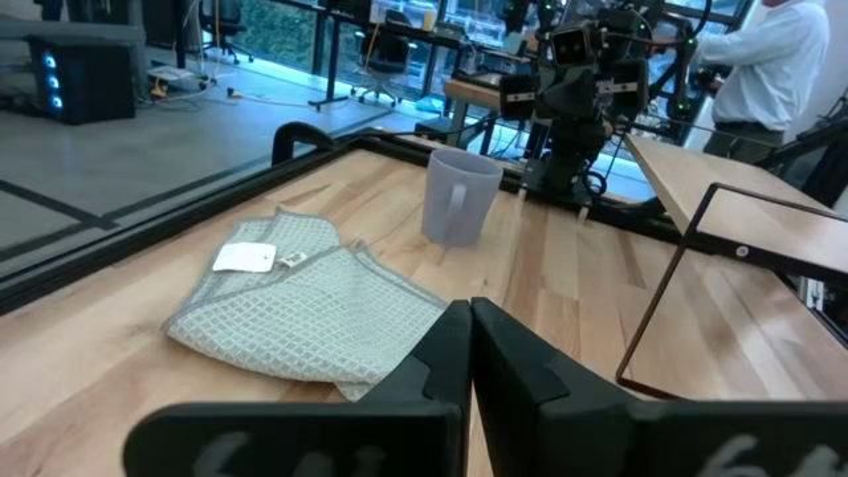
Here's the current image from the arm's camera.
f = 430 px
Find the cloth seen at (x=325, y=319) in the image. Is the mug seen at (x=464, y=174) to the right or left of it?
Right
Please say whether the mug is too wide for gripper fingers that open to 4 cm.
Yep
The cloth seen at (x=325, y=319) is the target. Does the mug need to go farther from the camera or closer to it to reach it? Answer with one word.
Closer
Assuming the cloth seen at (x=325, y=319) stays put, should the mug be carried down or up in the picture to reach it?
Down
